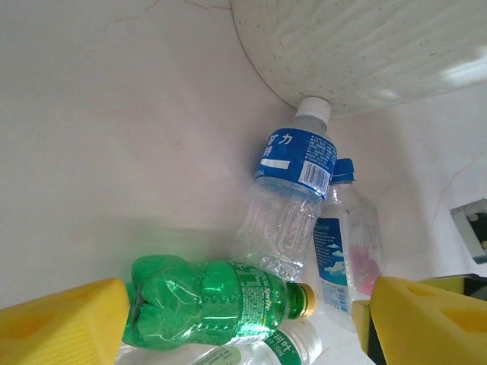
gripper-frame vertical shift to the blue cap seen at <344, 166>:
Down 4 centimetres
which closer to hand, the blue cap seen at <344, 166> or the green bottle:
The green bottle
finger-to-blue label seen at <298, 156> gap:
16 centimetres
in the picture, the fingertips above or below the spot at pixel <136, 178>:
Below
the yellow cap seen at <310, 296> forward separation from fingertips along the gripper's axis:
13 centimetres
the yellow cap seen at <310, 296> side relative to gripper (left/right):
Right
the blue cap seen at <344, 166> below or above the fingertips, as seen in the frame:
Above
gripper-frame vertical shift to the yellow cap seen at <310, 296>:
Down 13 centimetres
